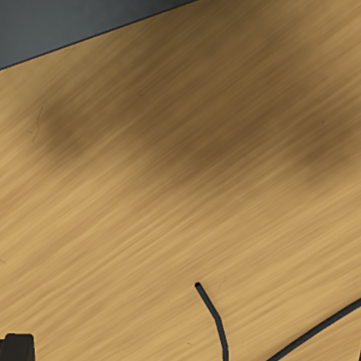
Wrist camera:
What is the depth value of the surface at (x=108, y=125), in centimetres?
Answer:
I'd say 19.9 cm.
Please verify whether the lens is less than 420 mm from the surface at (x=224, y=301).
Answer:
Yep
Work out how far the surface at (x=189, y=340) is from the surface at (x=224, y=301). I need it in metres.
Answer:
Somewhere around 0.029 m.
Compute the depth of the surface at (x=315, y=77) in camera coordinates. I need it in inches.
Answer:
The surface at (x=315, y=77) sits about 7.5 in away.
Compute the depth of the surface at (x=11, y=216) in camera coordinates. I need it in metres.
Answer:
It's about 0.218 m away.
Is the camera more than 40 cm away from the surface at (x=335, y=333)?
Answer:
Nope
